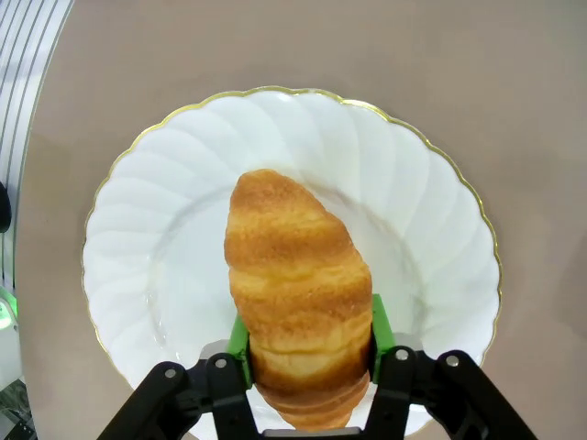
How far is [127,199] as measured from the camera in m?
0.146

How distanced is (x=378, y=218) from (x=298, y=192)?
0.135 ft

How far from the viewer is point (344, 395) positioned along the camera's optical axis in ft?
0.375

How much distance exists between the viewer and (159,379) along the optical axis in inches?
3.59

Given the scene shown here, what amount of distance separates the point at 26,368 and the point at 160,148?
0.947 ft

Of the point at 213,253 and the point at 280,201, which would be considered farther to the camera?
the point at 213,253

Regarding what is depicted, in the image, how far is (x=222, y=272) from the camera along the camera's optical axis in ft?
0.521

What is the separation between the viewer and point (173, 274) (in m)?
0.162

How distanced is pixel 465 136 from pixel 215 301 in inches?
5.75

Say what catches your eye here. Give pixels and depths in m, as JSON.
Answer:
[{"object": "bread", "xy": [295, 276], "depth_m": 0.109}]

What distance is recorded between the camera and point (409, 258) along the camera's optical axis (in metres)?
0.143

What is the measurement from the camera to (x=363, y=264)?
0.116m

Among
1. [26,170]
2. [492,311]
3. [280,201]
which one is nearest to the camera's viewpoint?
[280,201]

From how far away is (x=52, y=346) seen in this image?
20.7cm

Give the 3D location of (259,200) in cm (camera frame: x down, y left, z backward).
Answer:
(-1.0, 1.3, -11.8)

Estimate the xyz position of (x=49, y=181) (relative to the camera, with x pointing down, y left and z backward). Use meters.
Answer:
(-0.028, 0.151, -0.163)

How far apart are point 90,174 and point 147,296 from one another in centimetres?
7.5

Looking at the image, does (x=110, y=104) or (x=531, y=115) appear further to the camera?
(x=110, y=104)
